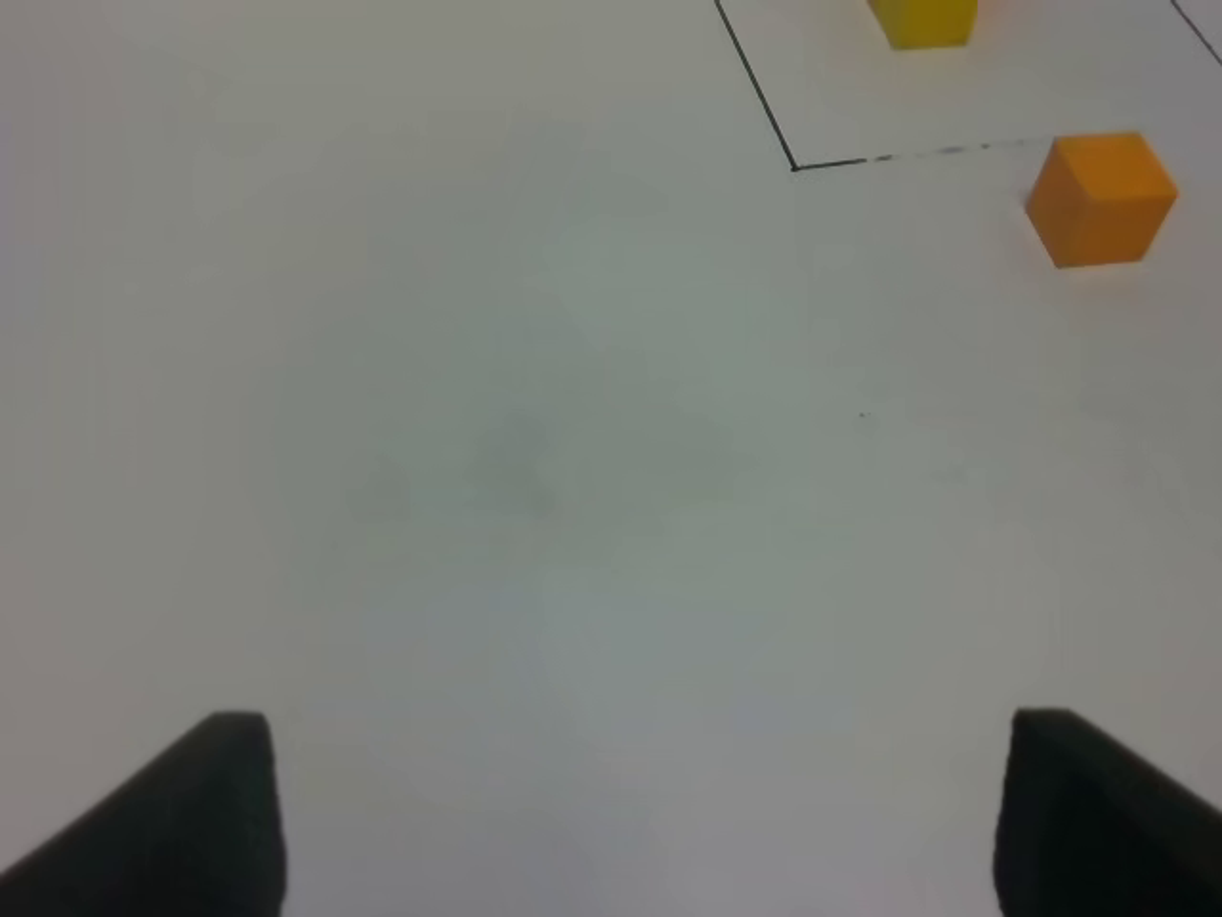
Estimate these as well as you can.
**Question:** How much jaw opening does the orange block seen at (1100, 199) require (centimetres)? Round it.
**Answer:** 6

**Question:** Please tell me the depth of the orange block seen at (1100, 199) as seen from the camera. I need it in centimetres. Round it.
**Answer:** 46

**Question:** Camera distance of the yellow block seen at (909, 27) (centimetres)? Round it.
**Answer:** 57

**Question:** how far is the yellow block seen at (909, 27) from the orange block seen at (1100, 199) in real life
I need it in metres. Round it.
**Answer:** 0.16

